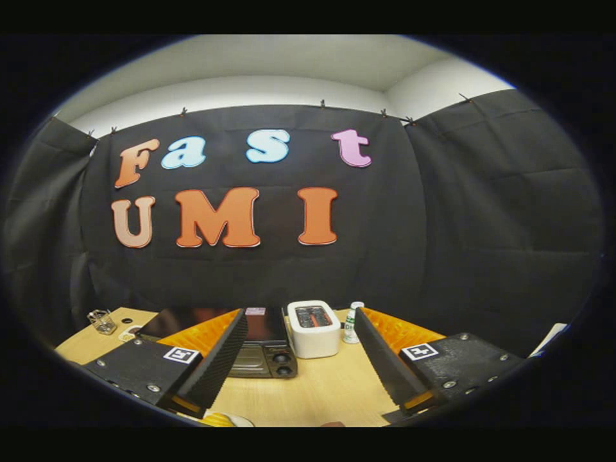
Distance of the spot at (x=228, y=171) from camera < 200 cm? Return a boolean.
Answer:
True
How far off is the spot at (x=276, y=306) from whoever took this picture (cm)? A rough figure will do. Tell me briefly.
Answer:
Roughly 81 cm.
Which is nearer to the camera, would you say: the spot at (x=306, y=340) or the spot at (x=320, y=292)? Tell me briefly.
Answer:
I'd say the spot at (x=306, y=340).
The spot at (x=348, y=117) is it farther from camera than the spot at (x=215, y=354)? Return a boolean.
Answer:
True
